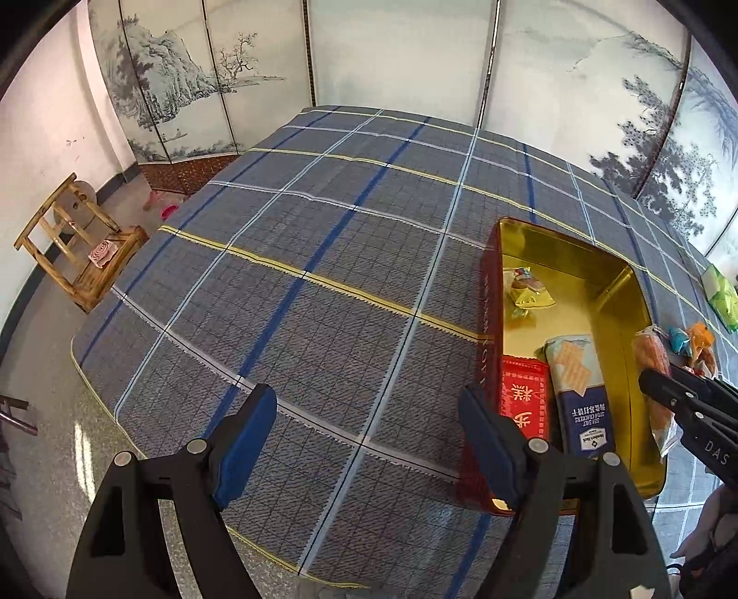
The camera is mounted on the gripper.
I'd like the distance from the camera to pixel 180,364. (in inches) About 8.0in
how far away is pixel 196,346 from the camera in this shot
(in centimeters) About 21.4cm
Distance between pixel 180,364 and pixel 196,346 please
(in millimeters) About 23mm
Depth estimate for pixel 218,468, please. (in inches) About 2.4in
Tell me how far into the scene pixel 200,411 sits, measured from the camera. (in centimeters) About 18.4cm
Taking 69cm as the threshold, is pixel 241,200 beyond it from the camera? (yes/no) No
